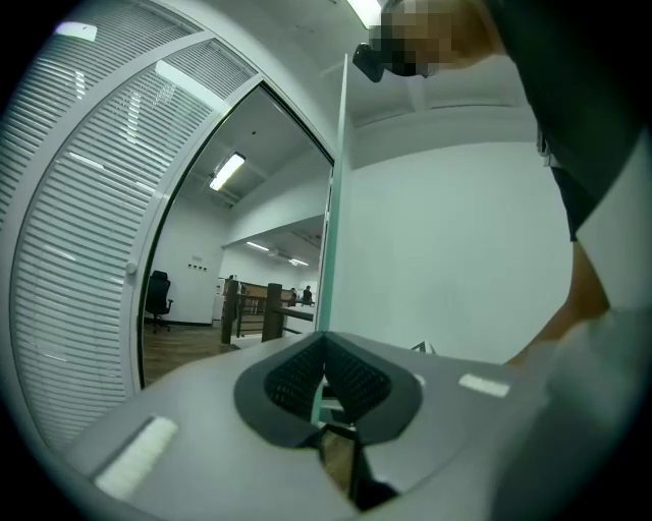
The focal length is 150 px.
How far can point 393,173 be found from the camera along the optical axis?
1.084 meters

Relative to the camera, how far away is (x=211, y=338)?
2.171 meters

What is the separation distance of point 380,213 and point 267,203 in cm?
191.8

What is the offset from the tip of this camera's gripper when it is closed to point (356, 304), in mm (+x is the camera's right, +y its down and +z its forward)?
(194, 250, 871)

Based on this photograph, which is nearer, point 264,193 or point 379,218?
point 379,218

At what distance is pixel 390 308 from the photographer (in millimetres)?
875

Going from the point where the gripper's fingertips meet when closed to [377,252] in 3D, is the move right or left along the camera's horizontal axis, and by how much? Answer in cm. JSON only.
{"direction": "right", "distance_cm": 34.1}

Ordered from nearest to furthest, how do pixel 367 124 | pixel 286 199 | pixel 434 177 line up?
pixel 434 177, pixel 367 124, pixel 286 199

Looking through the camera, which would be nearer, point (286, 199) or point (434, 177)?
point (434, 177)

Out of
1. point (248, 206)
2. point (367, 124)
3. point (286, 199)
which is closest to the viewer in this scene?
point (367, 124)

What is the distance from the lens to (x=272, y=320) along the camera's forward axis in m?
1.519

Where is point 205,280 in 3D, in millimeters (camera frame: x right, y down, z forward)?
(-2595, 467, 2825)

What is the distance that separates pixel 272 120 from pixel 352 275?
2.332 m

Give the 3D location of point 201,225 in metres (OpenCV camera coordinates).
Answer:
(-2.673, -0.723, 2.756)

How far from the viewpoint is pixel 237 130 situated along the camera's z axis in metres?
1.712

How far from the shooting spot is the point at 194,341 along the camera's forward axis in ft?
6.064

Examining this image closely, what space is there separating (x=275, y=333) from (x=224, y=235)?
9.162ft

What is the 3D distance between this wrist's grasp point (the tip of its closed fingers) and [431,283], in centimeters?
91.8

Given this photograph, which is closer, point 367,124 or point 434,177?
point 434,177

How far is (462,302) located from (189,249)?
4.045 meters

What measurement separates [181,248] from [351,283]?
3395mm

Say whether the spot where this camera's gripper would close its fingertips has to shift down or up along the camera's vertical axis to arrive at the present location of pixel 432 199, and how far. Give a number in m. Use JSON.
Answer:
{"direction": "up", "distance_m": 0.450}

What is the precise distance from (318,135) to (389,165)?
632mm

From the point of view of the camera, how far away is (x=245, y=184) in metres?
2.760

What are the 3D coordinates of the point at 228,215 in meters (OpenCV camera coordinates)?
(-2.296, -1.040, 3.242)

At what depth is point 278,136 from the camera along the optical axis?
1898mm

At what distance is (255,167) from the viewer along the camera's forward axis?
2.359 meters
